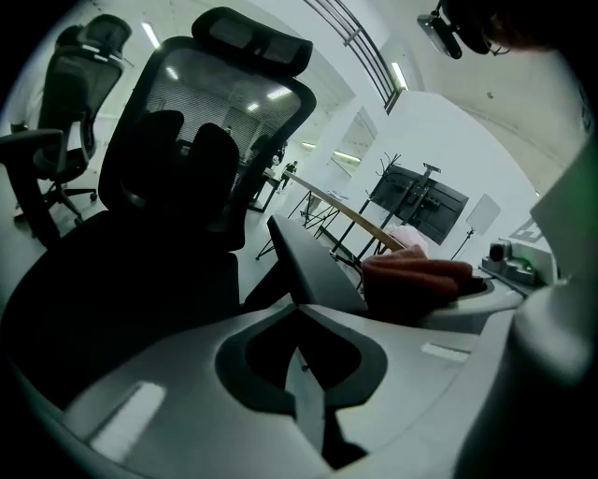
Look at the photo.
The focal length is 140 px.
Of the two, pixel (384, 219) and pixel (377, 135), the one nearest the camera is pixel (384, 219).
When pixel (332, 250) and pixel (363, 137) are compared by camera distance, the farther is pixel (363, 137).
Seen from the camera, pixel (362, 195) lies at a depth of 229 cm.
